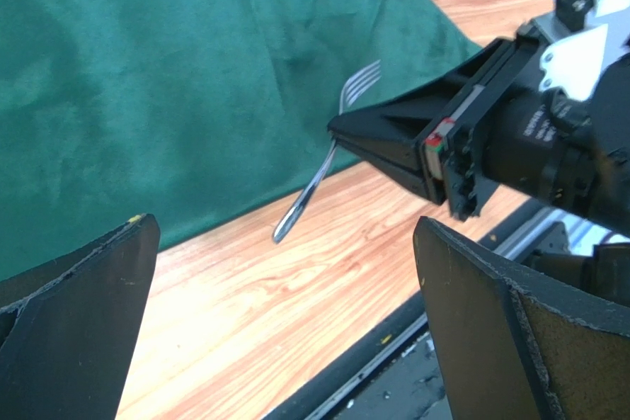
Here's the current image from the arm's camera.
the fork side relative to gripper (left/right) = Right.
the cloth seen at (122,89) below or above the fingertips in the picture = Above.
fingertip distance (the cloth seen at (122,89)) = 17.5 cm.
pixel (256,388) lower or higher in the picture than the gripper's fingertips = Lower.
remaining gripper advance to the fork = 23.0 cm.
